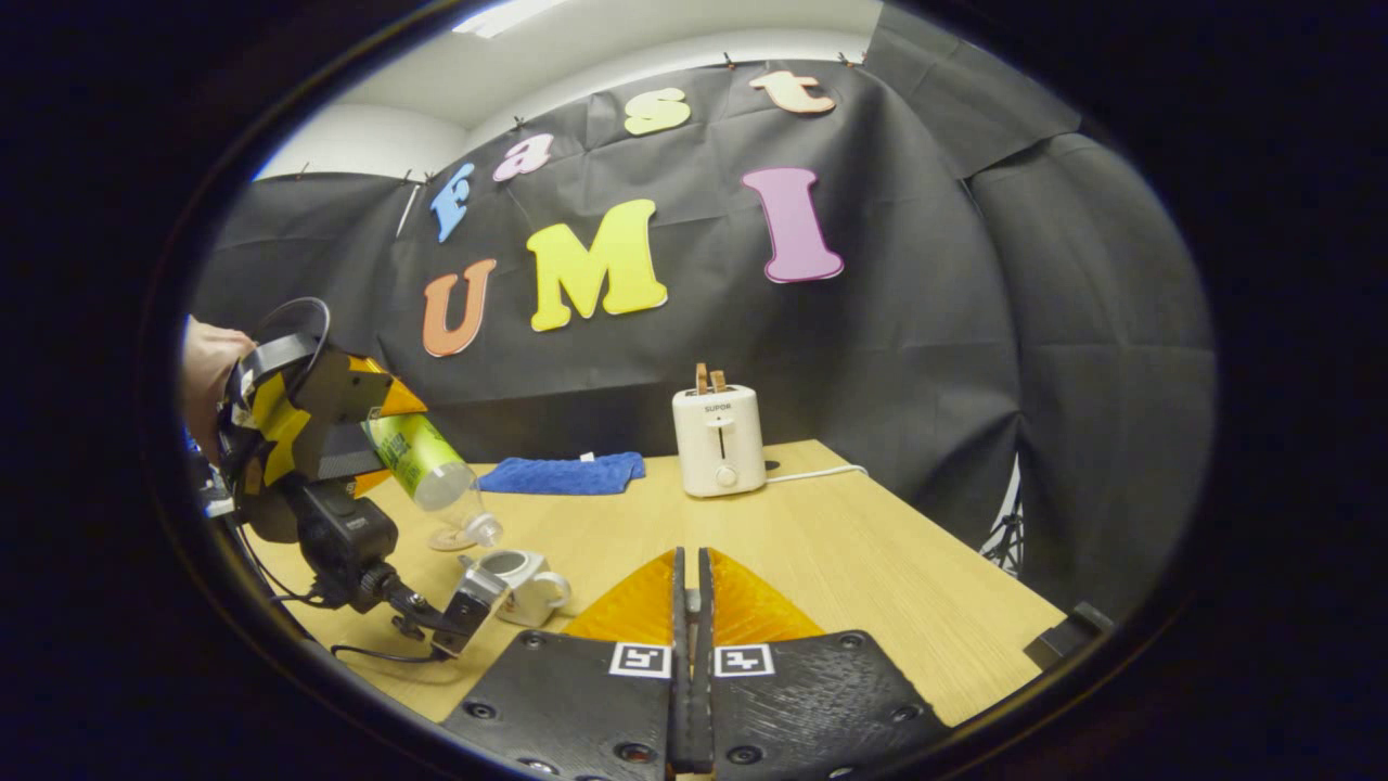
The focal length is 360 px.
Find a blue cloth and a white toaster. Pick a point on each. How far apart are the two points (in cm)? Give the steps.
Blue cloth: at (523, 475), depth ~ 68.0 cm
White toaster: at (716, 415), depth ~ 49.8 cm
Offset in the image plane ~ 40.6 cm
Depth offset = 68.0 - 49.8 = 18.2 cm
Straight-line distance = sqrt(offset in the image plane**2 + depth offset**2) = sqrt(40.6**2 + 18.2**2) = 44.5 cm
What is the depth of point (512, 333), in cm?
82.8
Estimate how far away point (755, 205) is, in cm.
63.3
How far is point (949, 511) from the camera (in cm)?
63.9
